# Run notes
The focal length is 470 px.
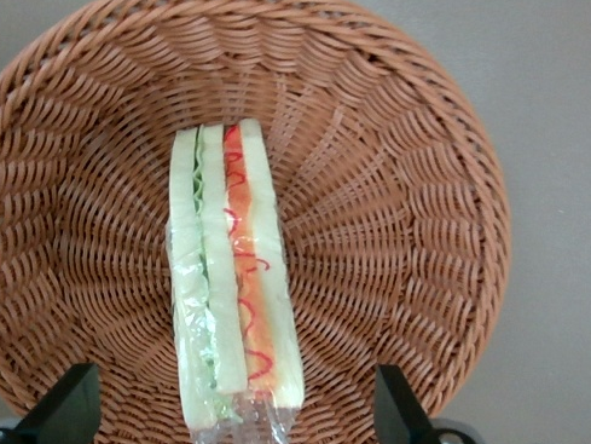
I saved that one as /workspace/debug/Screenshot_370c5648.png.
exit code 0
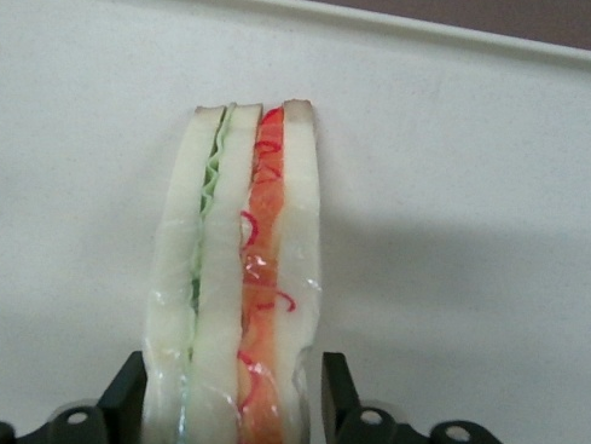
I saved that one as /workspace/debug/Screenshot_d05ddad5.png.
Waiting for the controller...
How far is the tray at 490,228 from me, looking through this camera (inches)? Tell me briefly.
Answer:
7.7 inches or so.
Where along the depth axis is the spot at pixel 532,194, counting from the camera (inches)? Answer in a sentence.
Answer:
It's 7.6 inches away.
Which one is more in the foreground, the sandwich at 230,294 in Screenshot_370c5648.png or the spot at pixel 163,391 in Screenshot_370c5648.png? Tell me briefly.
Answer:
The sandwich at 230,294 in Screenshot_370c5648.png, it seems.
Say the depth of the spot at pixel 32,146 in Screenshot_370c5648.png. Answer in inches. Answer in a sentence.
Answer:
It's about 9.2 inches away.
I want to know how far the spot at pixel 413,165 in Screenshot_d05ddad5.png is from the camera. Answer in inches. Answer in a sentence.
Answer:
It's about 7.6 inches away.
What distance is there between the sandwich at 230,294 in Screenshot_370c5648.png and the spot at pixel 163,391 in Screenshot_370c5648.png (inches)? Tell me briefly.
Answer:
5.8 inches
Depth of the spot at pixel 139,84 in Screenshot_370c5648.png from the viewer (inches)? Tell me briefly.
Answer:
Estimated at 9.8 inches.
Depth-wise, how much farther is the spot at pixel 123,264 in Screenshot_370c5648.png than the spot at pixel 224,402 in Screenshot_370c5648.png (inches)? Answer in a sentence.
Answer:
The spot at pixel 123,264 in Screenshot_370c5648.png is 4.1 inches farther back.
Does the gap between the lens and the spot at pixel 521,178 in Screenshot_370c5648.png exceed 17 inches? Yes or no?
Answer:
no
